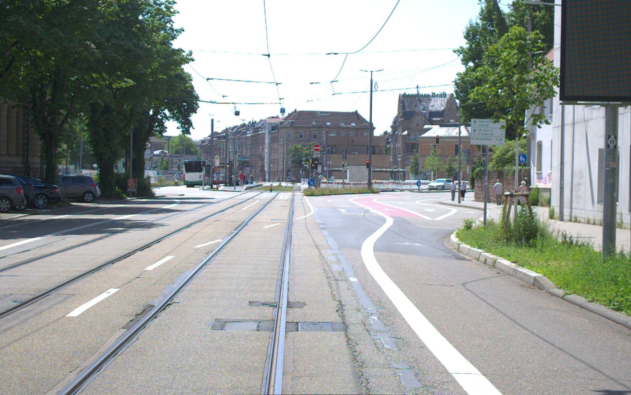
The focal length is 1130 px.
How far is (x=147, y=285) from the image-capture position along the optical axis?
52.1ft

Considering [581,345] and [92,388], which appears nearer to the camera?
[92,388]

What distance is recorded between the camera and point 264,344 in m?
10.6

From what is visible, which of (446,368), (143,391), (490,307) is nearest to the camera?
(143,391)

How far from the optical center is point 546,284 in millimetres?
17761

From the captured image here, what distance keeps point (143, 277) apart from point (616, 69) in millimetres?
8088

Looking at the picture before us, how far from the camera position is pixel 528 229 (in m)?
24.8

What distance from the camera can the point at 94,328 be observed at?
37.2 feet

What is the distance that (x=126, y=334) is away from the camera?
11.1 m

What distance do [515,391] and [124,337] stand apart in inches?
162

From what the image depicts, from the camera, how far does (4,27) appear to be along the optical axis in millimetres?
40225

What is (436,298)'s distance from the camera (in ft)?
49.5

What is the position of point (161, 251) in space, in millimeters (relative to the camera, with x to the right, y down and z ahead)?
(-3006, 1144, 22289)

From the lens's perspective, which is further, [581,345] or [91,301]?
[91,301]

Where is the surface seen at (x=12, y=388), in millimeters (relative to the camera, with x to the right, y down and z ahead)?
(-2174, 1395, 8139)

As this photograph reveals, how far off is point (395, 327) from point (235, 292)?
11.7 ft

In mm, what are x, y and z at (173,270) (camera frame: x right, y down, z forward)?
(-2261, 1242, 18238)

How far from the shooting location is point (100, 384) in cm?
828

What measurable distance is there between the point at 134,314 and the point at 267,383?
4.35m

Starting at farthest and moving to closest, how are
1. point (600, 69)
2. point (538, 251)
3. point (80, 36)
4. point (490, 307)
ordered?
point (80, 36) → point (538, 251) → point (600, 69) → point (490, 307)

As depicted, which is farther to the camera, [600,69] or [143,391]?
[600,69]

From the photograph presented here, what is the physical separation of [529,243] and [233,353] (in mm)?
15747

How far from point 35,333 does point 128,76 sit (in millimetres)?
47248
